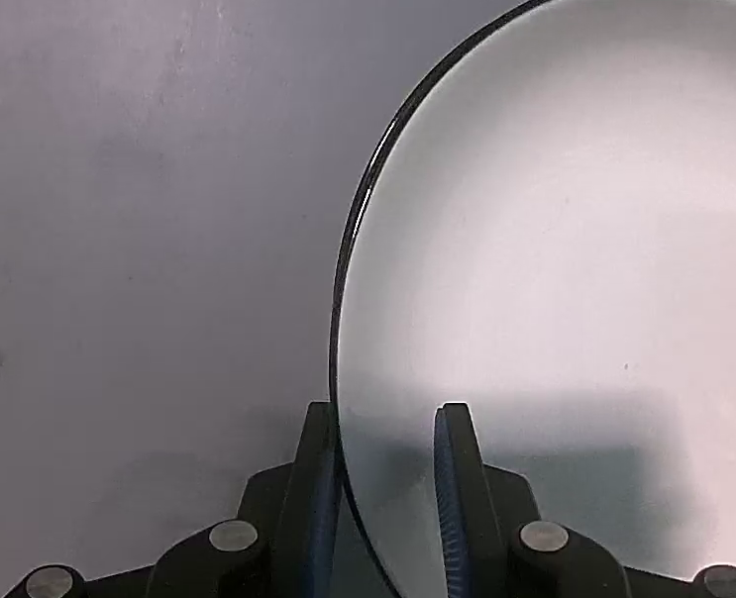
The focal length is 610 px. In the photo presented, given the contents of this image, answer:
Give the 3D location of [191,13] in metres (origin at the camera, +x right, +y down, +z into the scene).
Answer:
(-0.051, -0.080, 0.153)

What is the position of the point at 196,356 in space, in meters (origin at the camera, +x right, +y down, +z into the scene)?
(-0.046, 0.016, 0.157)

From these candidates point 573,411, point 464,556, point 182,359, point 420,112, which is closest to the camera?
point 464,556

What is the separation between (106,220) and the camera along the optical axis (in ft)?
0.500

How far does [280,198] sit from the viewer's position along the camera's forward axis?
0.517 feet

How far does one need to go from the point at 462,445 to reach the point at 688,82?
10.4cm

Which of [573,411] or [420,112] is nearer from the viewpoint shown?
[420,112]

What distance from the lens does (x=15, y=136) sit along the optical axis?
148 mm

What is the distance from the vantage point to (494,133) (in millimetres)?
123

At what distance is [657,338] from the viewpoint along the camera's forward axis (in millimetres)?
139

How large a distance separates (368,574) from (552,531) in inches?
3.99

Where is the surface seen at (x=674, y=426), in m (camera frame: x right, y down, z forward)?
(0.078, 0.034, 0.140)

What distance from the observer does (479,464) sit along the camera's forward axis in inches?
3.91

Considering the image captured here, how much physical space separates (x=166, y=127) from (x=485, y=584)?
0.445 ft

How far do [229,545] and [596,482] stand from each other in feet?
0.310

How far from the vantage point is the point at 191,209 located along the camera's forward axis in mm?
155

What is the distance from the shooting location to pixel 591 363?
0.448 feet

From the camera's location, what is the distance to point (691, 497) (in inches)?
5.48

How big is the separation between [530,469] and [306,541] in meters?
0.068

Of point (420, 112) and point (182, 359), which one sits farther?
point (182, 359)

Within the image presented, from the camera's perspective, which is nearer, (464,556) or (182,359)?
(464,556)

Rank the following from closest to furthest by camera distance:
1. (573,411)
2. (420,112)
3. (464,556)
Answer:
(464,556) < (420,112) < (573,411)

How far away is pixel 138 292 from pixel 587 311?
0.115 m
